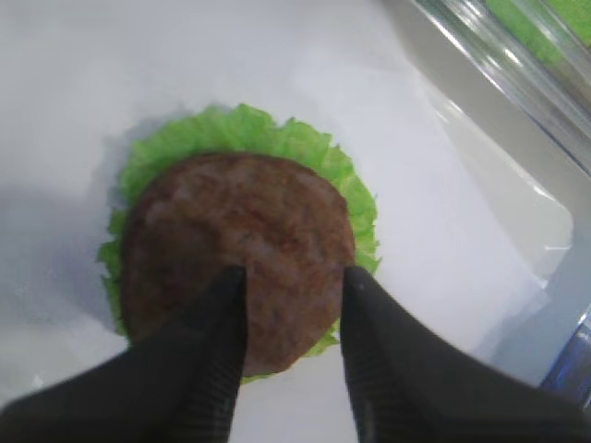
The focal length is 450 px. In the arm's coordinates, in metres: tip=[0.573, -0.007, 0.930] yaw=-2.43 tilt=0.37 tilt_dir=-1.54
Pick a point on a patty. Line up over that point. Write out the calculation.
Patty: at (235, 245)
Where the gripper would land: (266, 263)
Error right in the image ≈ -0.012 m
Error up in the image ≈ 0.008 m
Image right, in the arm's axes = (cos(yaw), sin(yaw)) = (cos(-2.43), sin(-2.43)) = (-0.757, -0.653)
Image up, in the arm's axes = (-sin(yaw), cos(yaw)) = (0.653, -0.757)
Move = error right * image right + error up * image up = -0.012 * (-0.757, -0.653) + 0.008 * (0.653, -0.757) = (0.014, 0.002) m
New position = tip + move = (0.573, -0.007) + (0.014, 0.002) = (0.587, -0.005) m
Distance to move = sqrt(0.014^2 + 0.002^2) = 0.014 m
Lined up to begin with (within 0.02 m)? 0.014 < 0.02, so yes
